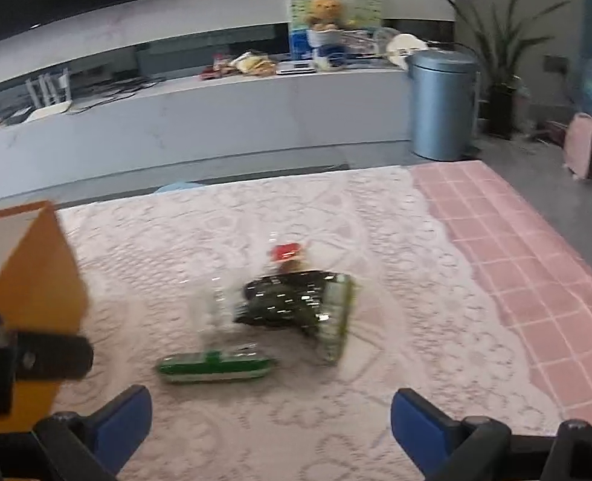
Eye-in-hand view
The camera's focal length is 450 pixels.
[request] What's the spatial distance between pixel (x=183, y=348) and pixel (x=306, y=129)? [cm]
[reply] Approximately 146.3 cm.
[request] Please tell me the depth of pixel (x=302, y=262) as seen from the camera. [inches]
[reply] The depth is 14.9 in.
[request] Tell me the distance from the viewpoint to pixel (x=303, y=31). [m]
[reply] It's roughly 1.710 m from the lens.
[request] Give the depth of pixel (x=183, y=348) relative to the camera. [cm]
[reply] Somewhere near 35.2 cm.
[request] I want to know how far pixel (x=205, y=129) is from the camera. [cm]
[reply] Around 167.5 cm.
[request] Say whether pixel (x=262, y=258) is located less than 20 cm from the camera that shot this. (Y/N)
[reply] N
